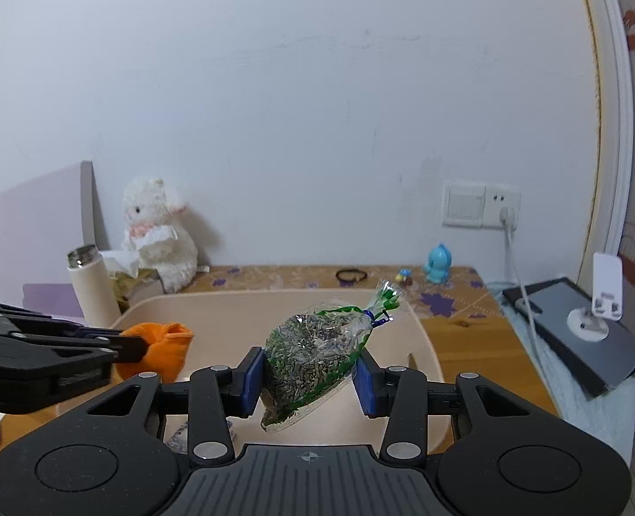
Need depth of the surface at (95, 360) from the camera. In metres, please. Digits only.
0.118
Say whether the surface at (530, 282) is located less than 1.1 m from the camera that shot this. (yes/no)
yes
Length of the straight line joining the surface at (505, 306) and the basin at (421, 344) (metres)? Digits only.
0.429
